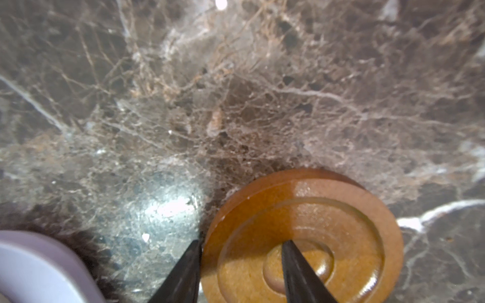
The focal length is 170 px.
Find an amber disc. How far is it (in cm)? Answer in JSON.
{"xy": [305, 205], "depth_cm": 8.4}
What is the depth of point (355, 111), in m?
0.079
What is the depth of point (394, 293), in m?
0.114
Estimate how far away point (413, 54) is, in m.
0.072
